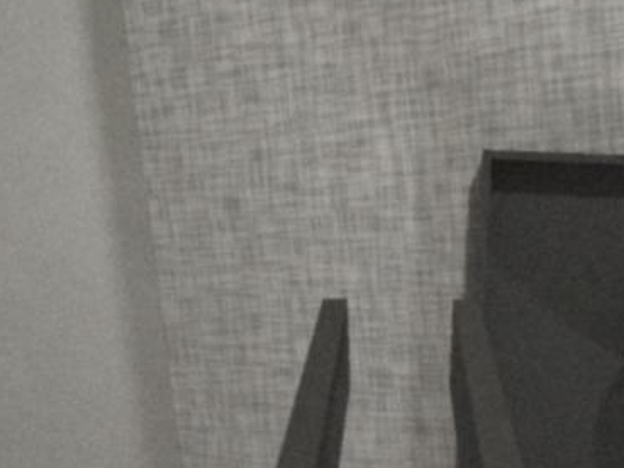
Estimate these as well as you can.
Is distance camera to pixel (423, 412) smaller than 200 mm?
No.
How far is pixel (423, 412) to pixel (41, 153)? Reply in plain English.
A string stretched from pixel (423, 412) to pixel (41, 153) would measure 1261 mm.
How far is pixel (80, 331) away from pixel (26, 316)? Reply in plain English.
distance from pixel (80, 331) to pixel (26, 316) is roughly 159 mm
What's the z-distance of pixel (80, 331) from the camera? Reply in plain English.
The distance between the lens and pixel (80, 331) is 1359 mm.
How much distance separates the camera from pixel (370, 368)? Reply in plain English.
The estimated depth of pixel (370, 368) from the camera is 299 mm.
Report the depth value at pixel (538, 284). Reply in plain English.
Along the camera's viewing axis, pixel (538, 284) is 251 mm out.
